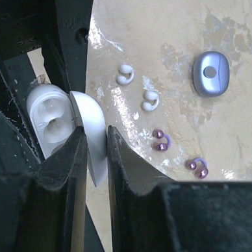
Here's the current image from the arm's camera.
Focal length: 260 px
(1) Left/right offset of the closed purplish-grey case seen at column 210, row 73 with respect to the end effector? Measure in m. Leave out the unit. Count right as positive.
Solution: 0.149
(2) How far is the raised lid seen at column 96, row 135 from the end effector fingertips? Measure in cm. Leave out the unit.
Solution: 1.4
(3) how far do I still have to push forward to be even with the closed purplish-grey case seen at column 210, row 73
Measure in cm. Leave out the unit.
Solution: 16.3
